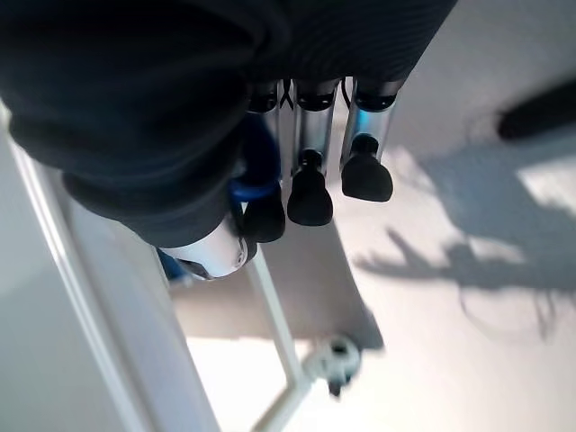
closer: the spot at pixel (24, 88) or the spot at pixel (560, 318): The spot at pixel (24, 88)
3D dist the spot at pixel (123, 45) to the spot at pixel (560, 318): 68.2 cm
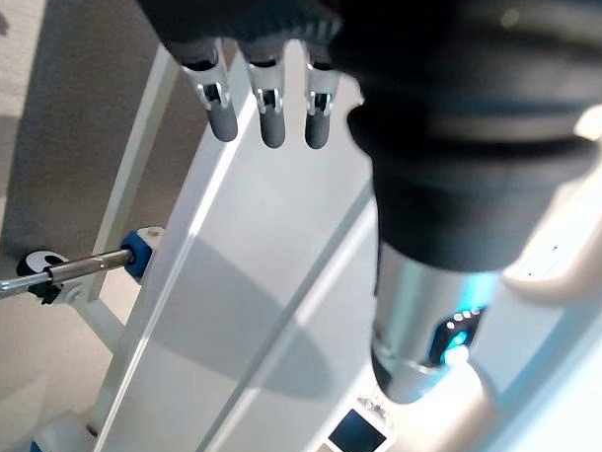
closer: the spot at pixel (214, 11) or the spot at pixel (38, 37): The spot at pixel (214, 11)
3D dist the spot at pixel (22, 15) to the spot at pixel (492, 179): 70.9 cm
